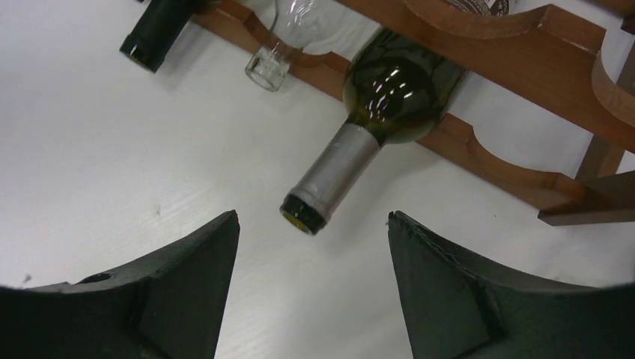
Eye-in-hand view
Prompt: Swinging the camera to the right, is the wine rack located at [530, 50] lost from view later or earlier than the middle of the current shot?
Response: Later

Prompt: Would telling the robot to swing its gripper leftward in the camera frame send it away from it or toward it, with respect to the dark bottle located at [146, 45]?
Response: Toward it

